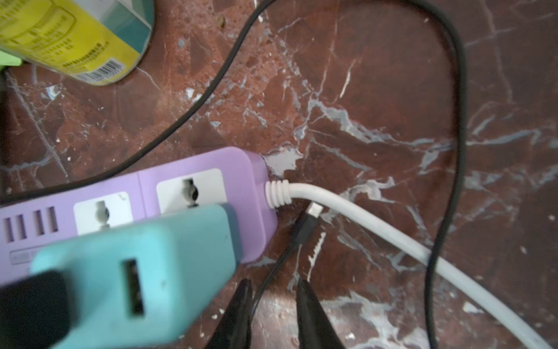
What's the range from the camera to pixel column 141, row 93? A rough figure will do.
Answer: 0.13 metres
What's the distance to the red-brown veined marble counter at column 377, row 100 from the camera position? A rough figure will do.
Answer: 0.11 metres
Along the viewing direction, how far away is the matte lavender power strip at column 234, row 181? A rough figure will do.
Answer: 0.09 metres
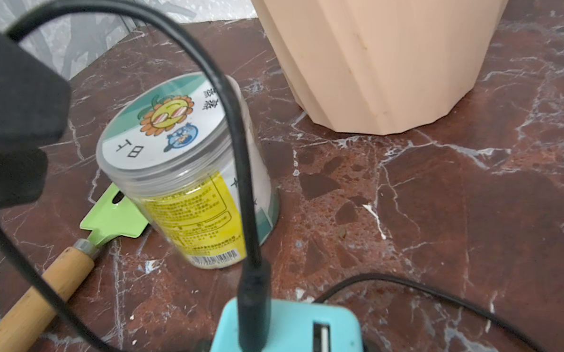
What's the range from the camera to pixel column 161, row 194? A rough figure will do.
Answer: 0.15 metres
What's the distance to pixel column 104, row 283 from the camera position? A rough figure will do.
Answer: 0.22 metres
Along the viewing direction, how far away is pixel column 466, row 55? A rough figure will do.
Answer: 0.20 metres
